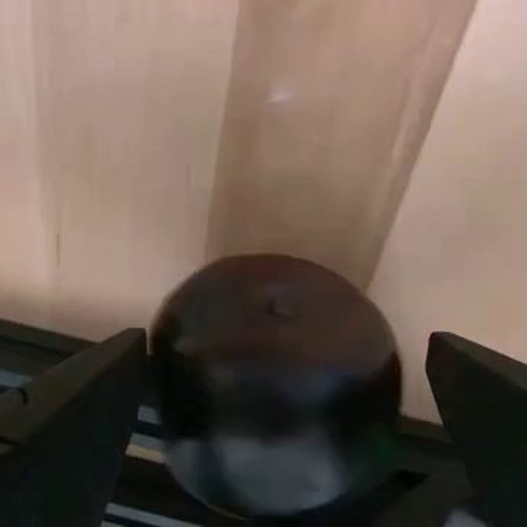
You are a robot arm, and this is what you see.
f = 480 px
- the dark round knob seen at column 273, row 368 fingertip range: 1.4 cm
